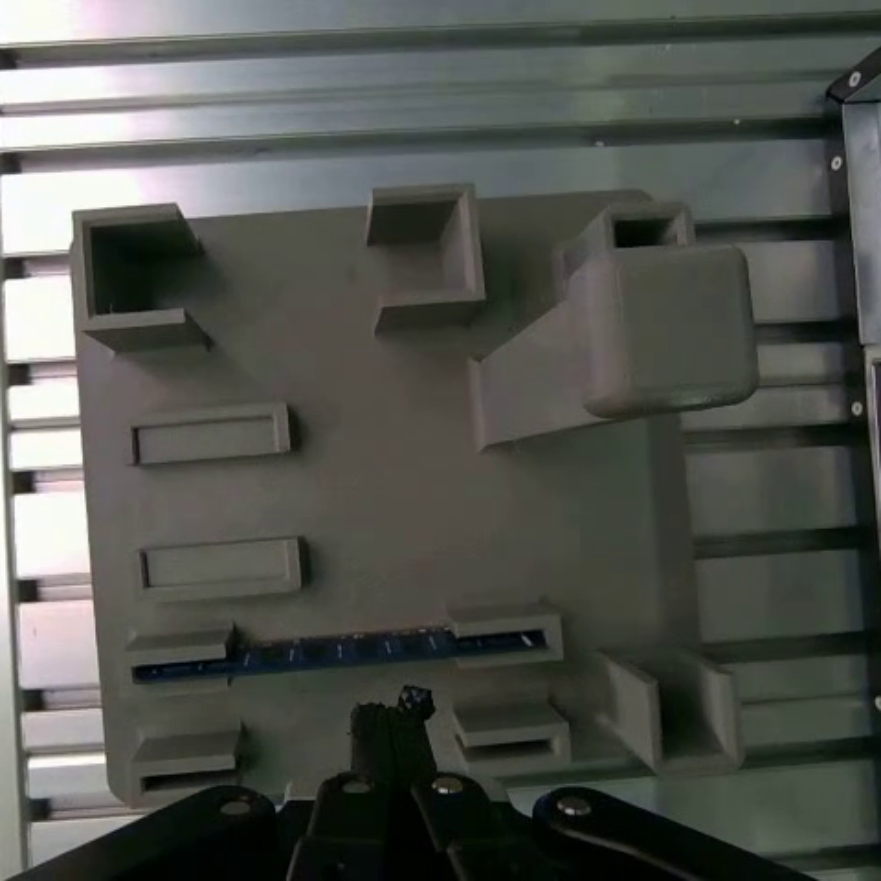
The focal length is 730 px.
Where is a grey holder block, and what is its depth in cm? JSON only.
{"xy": [672, 707], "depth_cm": 24.4}
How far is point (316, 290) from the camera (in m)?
0.262
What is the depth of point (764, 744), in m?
0.270
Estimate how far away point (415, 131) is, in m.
0.273
